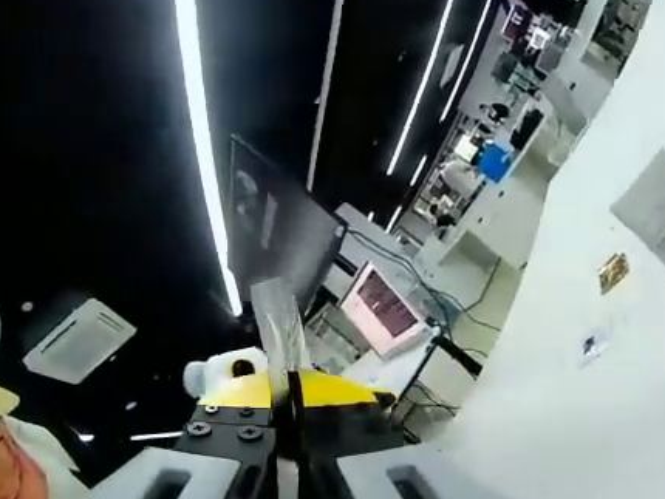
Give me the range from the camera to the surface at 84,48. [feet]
3.7
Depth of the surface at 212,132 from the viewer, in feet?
7.0
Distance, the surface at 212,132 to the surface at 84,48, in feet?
3.7
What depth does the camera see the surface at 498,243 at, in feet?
9.4
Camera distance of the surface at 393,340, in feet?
2.9
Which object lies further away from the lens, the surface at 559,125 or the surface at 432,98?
surface at 432,98
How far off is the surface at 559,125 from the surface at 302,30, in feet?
7.9
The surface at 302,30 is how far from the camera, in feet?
7.6
